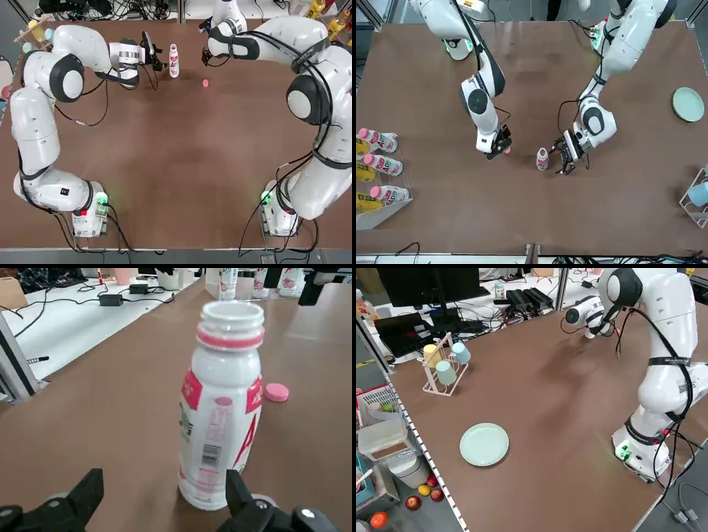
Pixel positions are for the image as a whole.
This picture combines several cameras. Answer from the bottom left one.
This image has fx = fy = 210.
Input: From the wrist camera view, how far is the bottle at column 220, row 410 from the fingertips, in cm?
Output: roughly 6.0 cm
